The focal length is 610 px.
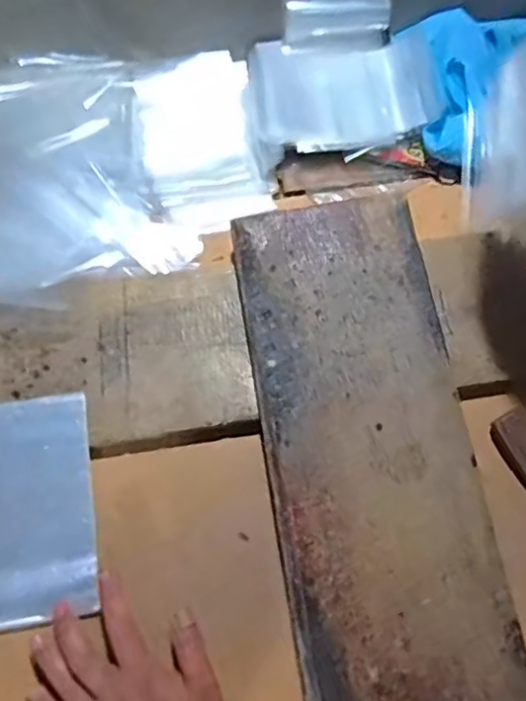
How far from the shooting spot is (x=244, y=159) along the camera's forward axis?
2.229 ft

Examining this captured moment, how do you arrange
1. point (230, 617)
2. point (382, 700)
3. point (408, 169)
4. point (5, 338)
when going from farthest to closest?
1. point (408, 169)
2. point (5, 338)
3. point (230, 617)
4. point (382, 700)

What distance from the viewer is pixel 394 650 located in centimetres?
49.8

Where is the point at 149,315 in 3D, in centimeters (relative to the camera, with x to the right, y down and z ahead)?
(-11.2, -3.6, 61.0)

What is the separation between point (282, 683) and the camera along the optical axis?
53.2 cm

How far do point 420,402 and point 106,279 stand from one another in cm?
33.7

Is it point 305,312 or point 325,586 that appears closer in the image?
point 325,586

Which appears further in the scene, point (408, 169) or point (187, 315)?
point (408, 169)

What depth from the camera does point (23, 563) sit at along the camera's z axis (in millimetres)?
553

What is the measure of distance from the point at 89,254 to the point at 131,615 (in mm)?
343

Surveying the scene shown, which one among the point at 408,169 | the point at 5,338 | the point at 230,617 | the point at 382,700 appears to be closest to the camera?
the point at 382,700

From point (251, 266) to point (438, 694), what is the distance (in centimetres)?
39.3

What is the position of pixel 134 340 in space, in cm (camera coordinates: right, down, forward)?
(-12.4, -1.1, 60.2)

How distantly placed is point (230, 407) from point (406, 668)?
25.9 centimetres

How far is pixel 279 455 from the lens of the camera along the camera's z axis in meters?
0.540

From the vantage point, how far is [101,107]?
689 mm

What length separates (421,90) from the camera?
648 millimetres

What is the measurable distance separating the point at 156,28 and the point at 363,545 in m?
0.578

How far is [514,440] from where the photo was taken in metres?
0.552

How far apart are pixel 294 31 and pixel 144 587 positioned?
582mm

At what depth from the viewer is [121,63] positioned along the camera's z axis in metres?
0.691

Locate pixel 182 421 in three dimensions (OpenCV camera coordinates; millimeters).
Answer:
(-74, 65, 575)

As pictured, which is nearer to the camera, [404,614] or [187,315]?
[404,614]
